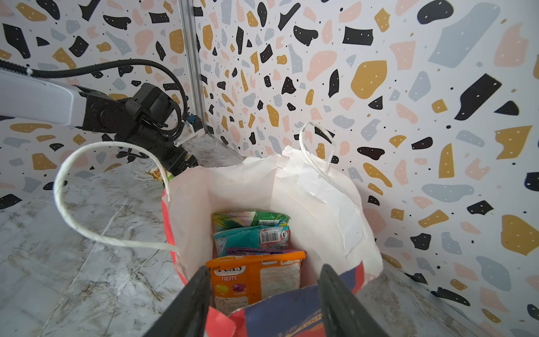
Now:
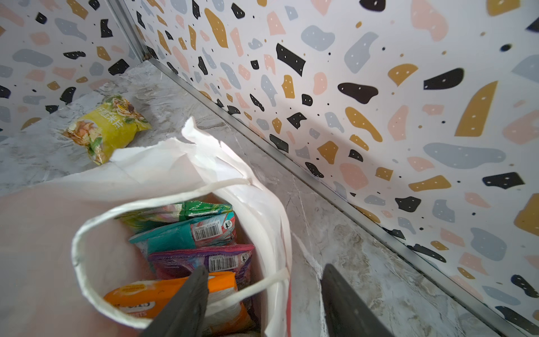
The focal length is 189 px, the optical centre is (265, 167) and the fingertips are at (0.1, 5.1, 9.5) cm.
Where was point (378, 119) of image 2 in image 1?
[387, 170]
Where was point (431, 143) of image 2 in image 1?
[426, 184]
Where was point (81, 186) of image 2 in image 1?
[216, 177]
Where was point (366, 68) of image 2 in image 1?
[375, 138]
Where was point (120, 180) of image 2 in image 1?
[236, 179]
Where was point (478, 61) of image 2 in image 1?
[437, 133]
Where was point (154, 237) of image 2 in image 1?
[232, 235]
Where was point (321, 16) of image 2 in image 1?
[346, 110]
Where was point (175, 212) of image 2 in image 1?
[250, 217]
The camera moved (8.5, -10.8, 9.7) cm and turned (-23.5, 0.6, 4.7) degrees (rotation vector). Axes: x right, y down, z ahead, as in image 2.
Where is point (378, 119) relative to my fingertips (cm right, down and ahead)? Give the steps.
In image 1: (387, 170)
Lens distortion: small, but non-square pixels can throw off triangulation
Depth ≈ 25.5 cm
Right of the camera ≈ 15.3 cm
Down from the camera ≈ -6.1 cm
From the fingertips = (right, down, depth) - fingertips = (15.3, -6.1, 25.5) - (0.1, 5.1, 9.5) = (15.2, -11.2, 16.0) cm
Would closing now pinch that exact spot? no
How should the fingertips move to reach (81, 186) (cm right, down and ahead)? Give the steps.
In image 1: (216, 177)
Lens distortion: small
With the camera's turn undone = (216, 177) rotated by (23.5, -0.6, -4.7) degrees = (208, 101)
Disparity in x = 208 - 81 = 127 px
Pixels from centre = 208 - 265 = -57 px
Depth = (focal length × move right - pixels from centre × move ahead) / disparity = (189 × 8.5 - (-57) × 9.7) / 127 = (1606.5 - (-552.9)) / 127 = 2159.4 / 127 = 17.0 cm
Right of the camera = (x - centre x) × depth / focal length = (81 - 265) × 17.0 / 189 = -16.6 cm
Down from the camera = (y - centre y) × depth / focal length = (186 - 167) × 17.0 / 189 = 1.7 cm
From the fingertips = (right, down, depth) - fingertips = (-16.6, 1.7, 17.0) - (0.1, 5.1, 9.5) = (-16.7, -3.4, 7.5) cm
Would closing now pinch that exact spot? no
